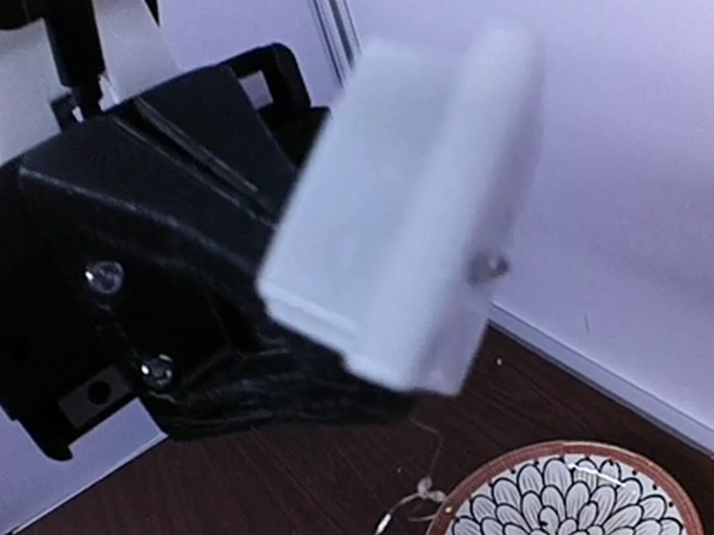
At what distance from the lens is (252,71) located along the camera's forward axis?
0.139 meters

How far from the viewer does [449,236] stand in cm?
3.7

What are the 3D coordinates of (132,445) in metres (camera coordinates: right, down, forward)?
(-0.289, 0.224, 0.691)

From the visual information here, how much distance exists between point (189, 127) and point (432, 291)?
0.071 meters

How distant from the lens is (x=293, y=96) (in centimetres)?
14.5

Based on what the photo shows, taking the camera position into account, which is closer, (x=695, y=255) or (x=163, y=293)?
(x=163, y=293)

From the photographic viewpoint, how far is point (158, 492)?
580mm

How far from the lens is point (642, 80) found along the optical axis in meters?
0.360

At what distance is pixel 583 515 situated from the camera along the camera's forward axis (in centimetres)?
40.6

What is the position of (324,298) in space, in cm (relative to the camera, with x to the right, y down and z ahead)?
(-0.2, 0.2, 4.0)

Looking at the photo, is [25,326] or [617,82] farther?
[617,82]

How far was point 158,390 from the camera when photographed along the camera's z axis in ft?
0.353

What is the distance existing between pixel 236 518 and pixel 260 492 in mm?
36

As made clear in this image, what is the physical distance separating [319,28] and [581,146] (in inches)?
13.93

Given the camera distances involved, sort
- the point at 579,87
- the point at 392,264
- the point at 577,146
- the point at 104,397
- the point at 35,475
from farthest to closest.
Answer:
the point at 35,475 → the point at 577,146 → the point at 579,87 → the point at 104,397 → the point at 392,264

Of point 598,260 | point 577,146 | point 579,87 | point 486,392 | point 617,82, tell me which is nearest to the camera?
point 617,82

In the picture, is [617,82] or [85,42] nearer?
[85,42]

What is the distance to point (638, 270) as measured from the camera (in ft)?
1.486

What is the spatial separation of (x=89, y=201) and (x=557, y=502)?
0.440 meters

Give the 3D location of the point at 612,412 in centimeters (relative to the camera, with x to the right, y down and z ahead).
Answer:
(23.0, 13.3, 48.7)

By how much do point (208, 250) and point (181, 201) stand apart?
10 millimetres

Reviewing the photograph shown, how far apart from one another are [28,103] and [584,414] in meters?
0.506

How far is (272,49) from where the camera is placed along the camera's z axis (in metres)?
0.139
